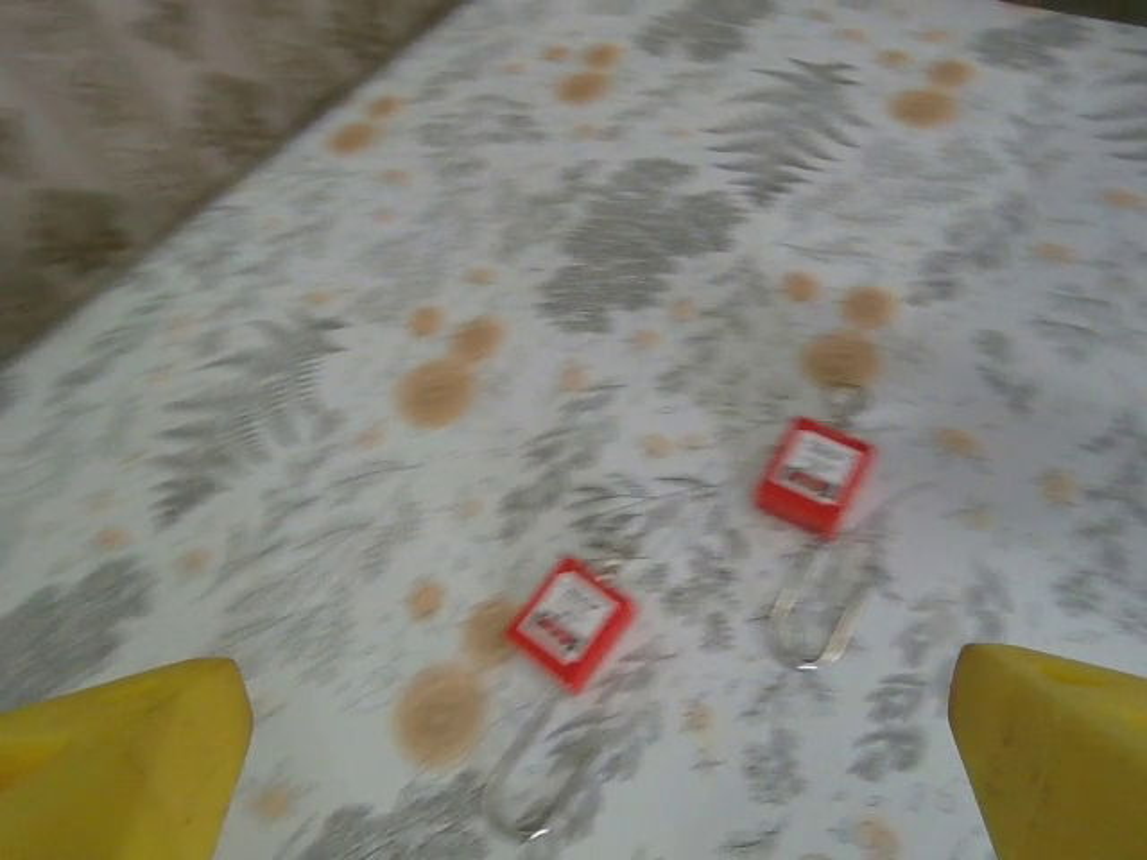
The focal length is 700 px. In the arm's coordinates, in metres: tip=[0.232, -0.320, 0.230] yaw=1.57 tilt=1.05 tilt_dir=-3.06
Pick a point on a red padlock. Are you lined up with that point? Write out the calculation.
Red padlock: at (576, 617)
Going straight down, the gripper lands at: (671, 822)
Offset right in the image ≈ -0.033 m
Offset up in the image ≈ 0.076 m
Image right, in the arm's axes = (cos(yaw), sin(yaw)) = (cos(1.57), sin(1.57)) = (0.001, 1.000)
Image up, in the arm's axes = (-sin(yaw), cos(yaw)) = (-1.000, 0.001)
Move = offset right * image right + offset up * image up = -0.033 * (0.001, 1.000) + 0.076 * (-1.000, 0.001) = (-0.076, -0.033) m
Target = tip + move = (0.232, -0.320) + (-0.076, -0.033) = (0.156, -0.353) m
Distance to move = sqrt((-0.076)^2 + (-0.033)^2) = 0.083 m
Lined up (within 0.02 m)? 0.083 >= 0.02, so no
